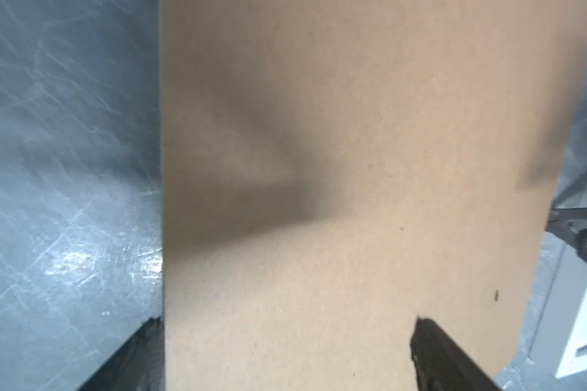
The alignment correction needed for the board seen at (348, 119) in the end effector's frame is 2.3 cm right and 4.5 cm up.
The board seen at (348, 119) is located 7.6 cm from the end effector's fingertips.
